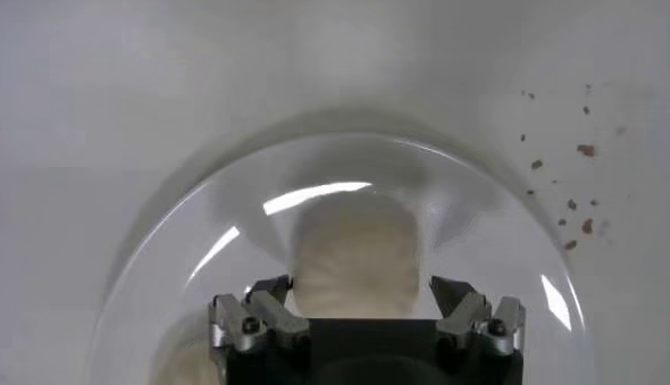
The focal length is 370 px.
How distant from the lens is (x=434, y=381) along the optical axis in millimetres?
126

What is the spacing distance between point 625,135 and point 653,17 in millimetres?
91

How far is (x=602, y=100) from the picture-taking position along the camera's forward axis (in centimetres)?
26.9

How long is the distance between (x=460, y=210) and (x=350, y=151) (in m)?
0.084

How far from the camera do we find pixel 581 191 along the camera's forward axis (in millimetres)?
268

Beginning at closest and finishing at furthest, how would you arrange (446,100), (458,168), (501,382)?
1. (501,382)
2. (458,168)
3. (446,100)

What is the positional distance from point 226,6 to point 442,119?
16.5 cm

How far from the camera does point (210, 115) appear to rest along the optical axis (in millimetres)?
248

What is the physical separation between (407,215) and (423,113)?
7.3cm

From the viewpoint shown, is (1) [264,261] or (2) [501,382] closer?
(2) [501,382]

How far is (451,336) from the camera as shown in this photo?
14.8 cm

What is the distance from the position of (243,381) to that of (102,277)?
161 millimetres

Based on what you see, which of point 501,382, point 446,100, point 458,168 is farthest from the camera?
point 446,100

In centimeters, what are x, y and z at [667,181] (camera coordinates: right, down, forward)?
(25.1, -0.9, 27.2)

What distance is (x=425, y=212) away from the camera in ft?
0.812

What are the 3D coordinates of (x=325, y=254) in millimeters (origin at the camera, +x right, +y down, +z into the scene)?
(-6, 42, 251)

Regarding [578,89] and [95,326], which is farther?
[578,89]

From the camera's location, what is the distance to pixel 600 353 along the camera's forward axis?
0.268 m

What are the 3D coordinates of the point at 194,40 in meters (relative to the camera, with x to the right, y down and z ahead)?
(-0.092, -0.100, 0.247)

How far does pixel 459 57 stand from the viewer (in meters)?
0.261

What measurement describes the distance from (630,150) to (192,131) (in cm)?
31.6

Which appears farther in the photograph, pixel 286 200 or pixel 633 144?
pixel 633 144

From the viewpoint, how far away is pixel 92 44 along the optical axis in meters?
0.242
